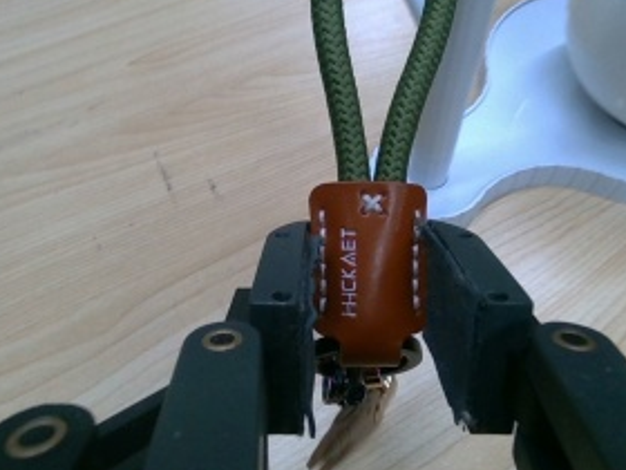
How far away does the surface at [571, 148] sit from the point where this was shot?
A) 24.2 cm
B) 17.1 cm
A
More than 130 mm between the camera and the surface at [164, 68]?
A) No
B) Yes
B
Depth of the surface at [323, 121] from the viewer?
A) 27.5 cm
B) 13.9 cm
A
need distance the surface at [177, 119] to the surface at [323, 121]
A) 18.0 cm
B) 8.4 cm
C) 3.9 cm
B
